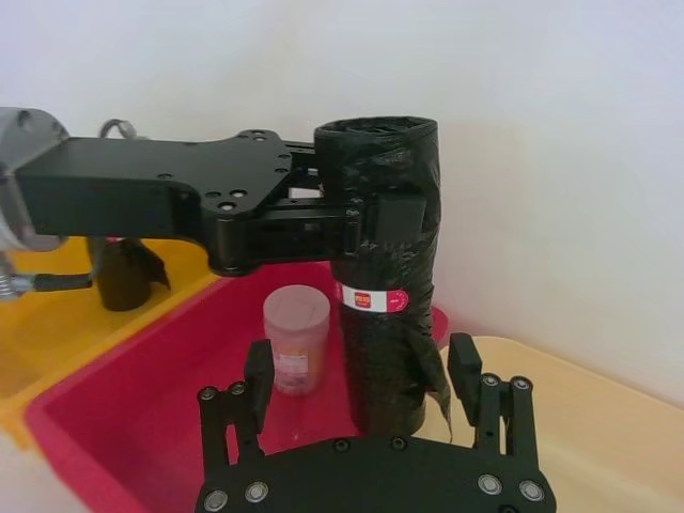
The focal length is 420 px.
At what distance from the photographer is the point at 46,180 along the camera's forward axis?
0.140 meters

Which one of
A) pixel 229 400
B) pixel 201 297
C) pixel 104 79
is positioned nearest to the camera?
pixel 229 400

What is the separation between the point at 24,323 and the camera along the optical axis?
38.4cm

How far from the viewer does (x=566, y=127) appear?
0.242 meters

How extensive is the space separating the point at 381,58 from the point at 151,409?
0.310 meters

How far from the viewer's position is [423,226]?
6.37 inches

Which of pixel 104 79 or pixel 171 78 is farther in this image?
pixel 104 79

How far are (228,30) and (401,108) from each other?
6.62 inches

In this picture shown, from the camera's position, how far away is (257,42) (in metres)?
0.337

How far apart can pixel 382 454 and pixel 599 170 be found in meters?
0.219

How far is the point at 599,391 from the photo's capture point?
0.932 feet

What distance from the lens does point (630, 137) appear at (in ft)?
0.743

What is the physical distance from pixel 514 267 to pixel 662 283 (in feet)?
0.284

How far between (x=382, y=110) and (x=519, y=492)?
26.3cm

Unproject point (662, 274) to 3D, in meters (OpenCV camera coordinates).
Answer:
(0.190, 0.011, 0.248)

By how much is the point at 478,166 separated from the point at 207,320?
24.0cm

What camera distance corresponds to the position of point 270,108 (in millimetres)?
360

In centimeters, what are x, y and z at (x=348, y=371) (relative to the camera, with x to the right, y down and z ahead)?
(0.3, 5.7, 20.9)

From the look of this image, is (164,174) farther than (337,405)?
No

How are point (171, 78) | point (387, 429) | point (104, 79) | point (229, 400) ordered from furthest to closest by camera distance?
1. point (104, 79)
2. point (171, 78)
3. point (387, 429)
4. point (229, 400)

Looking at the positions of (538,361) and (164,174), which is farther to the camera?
(538,361)

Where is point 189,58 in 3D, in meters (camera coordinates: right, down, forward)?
(-0.142, -0.183, 0.385)

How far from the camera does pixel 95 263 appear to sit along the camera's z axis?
0.371 metres
